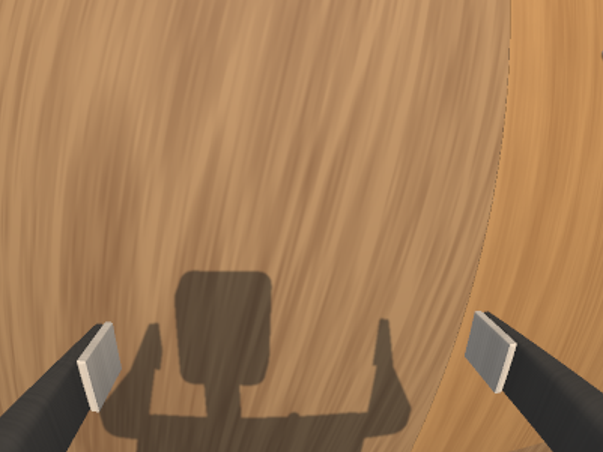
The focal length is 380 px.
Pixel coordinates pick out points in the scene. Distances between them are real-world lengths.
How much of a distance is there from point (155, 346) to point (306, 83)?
137 millimetres

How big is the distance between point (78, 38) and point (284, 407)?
20.2 centimetres

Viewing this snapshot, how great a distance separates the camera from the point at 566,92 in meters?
0.16

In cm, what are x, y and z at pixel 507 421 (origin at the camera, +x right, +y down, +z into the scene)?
(14.6, 13.4, 21.5)

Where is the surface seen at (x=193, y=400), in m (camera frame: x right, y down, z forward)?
(-0.054, 0.091, 0.178)

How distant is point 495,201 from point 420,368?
0.09m

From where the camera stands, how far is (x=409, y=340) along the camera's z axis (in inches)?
7.19

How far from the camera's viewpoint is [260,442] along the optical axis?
0.19 meters

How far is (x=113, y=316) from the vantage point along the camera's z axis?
160 millimetres

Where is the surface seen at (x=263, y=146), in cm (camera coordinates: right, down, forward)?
(-1.5, -3.2, 14.9)

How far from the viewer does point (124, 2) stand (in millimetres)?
125

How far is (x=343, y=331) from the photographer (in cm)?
17.6

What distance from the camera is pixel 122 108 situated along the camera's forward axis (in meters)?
0.14

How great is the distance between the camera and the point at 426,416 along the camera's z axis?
0.659 feet

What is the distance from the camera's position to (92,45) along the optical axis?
0.13 m
